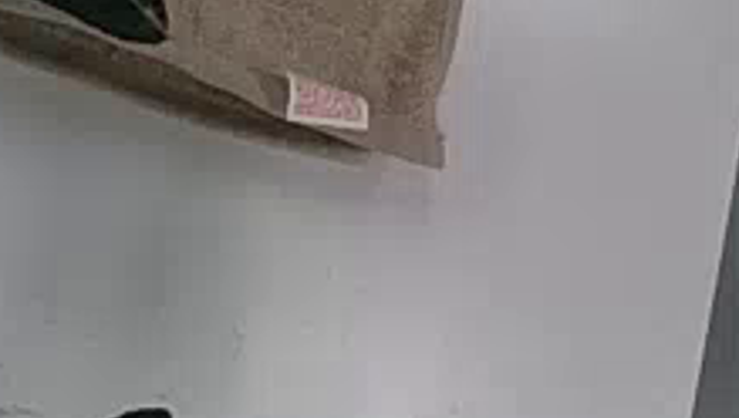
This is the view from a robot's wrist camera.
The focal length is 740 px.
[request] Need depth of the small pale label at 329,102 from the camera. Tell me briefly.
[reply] Along the camera's viewing axis, the small pale label at 329,102 is 25.2 cm out.
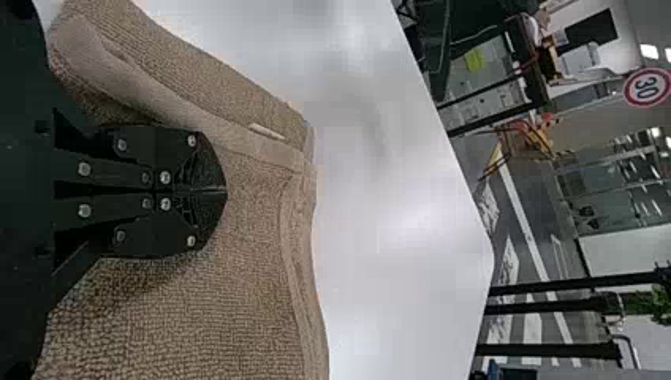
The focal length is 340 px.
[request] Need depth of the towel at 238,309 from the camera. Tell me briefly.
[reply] Along the camera's viewing axis, the towel at 238,309 is 20.4 cm out.
